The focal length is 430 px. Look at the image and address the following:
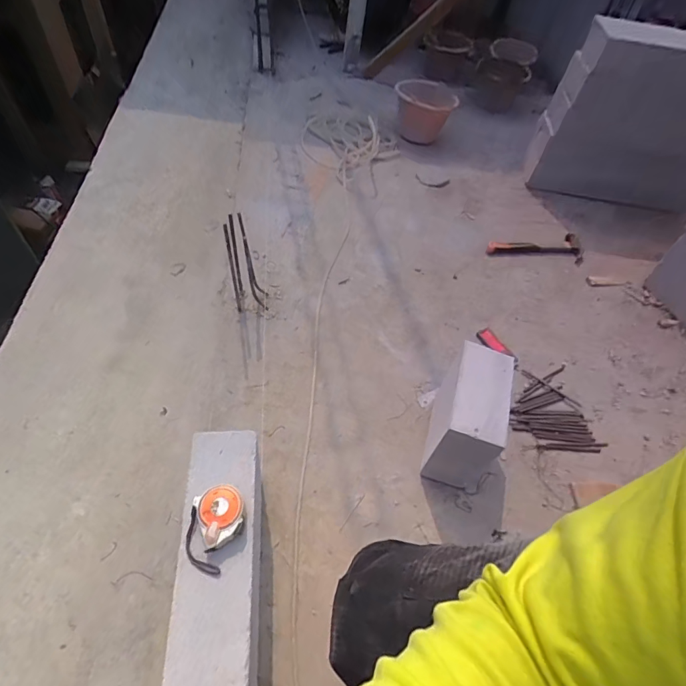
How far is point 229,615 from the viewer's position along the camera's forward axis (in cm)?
55.7

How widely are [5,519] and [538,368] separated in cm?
119.4

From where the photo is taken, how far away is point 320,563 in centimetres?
78.2

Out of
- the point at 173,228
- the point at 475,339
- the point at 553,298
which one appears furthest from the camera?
the point at 173,228

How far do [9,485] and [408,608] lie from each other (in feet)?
2.80

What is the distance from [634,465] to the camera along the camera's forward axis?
948 millimetres

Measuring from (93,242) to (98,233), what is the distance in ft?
0.13

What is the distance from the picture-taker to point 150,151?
164.6cm

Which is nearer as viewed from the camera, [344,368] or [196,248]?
[344,368]

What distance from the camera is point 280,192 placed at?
1506mm

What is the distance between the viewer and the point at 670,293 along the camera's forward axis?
1.16 metres

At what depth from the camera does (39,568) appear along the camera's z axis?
77.1 cm

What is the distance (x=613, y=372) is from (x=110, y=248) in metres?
1.47

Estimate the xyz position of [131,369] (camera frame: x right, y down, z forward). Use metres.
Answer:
(-0.496, 0.062, 1.015)

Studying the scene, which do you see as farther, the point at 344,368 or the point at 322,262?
the point at 322,262

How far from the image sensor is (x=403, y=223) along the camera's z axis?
1.40 m

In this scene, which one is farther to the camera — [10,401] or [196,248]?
[196,248]

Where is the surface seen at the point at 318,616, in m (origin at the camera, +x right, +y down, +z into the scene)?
(-0.042, 0.470, 0.743)

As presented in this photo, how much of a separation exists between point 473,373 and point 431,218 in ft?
2.63

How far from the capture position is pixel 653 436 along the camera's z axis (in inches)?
39.68

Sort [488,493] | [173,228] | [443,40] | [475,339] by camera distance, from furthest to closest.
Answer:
[443,40]
[173,228]
[475,339]
[488,493]

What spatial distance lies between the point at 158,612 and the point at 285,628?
0.22m

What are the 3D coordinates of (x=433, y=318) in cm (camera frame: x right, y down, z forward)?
(24.7, -6.7, 118.2)
